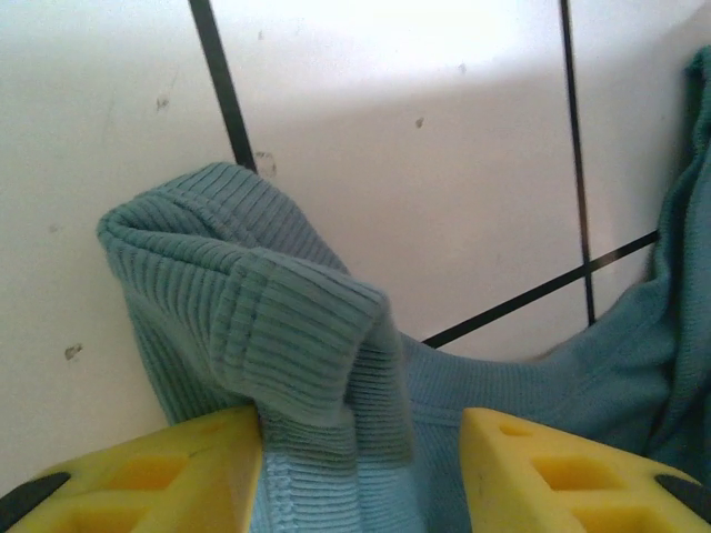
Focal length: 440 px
Q: Say the depth of the surface at (233,230).
A: Around 3.1 inches
Q: Say the depth of the surface at (216,340).
A: Around 2.7 inches
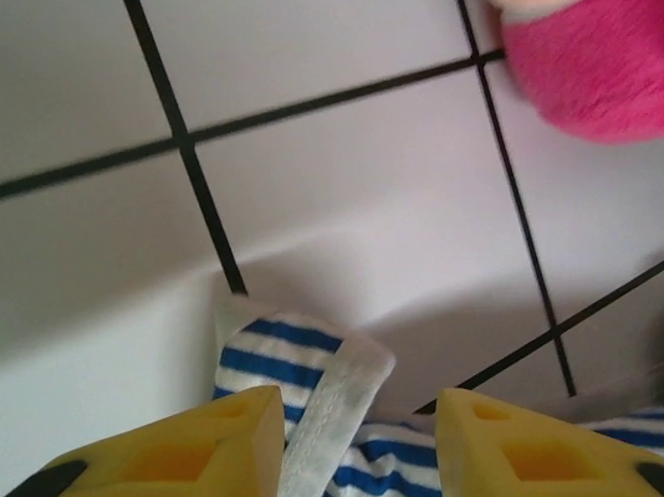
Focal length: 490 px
Q: Say the depth of the surface at (37,215).
A: Around 4.5 inches
Q: Say the depth of the surface at (60,204).
A: Around 4.6 inches
